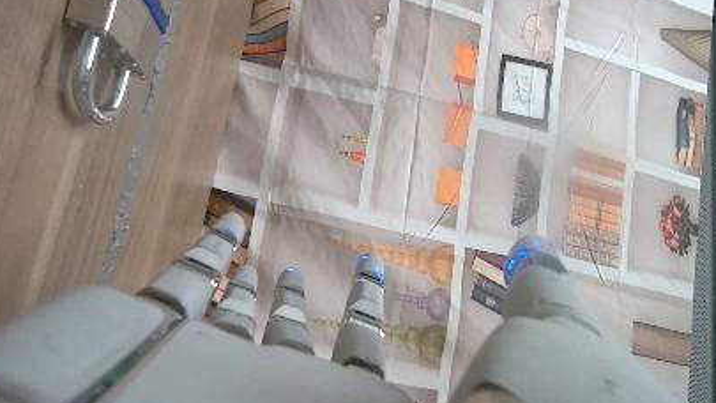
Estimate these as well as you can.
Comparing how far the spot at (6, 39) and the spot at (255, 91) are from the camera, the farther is the spot at (255, 91).
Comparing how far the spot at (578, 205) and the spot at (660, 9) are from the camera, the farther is the spot at (660, 9).
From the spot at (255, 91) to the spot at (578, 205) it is 54.9 centimetres.
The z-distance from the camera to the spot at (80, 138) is 22.5 centimetres.
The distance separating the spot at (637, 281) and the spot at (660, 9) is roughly 46.7 centimetres.
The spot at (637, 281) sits 66.2 centimetres from the camera.
